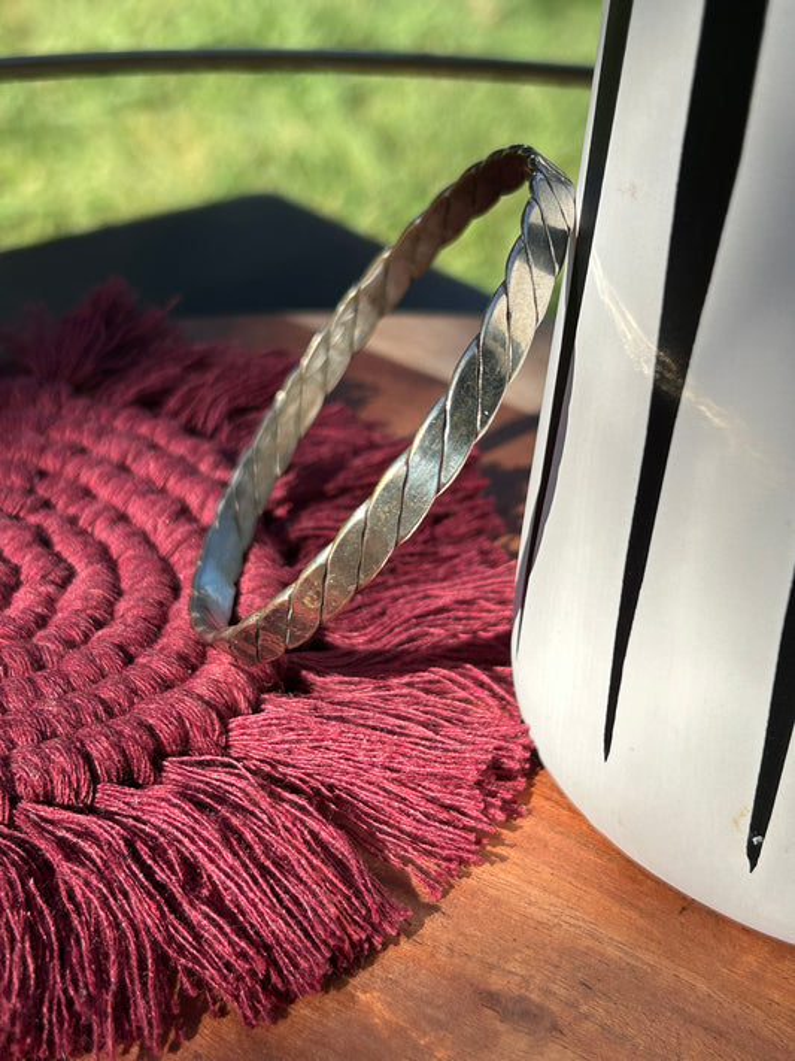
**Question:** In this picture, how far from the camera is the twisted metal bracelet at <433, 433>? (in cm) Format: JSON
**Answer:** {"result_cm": 21.4}

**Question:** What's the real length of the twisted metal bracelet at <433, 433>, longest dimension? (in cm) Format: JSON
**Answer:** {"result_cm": 6.5}

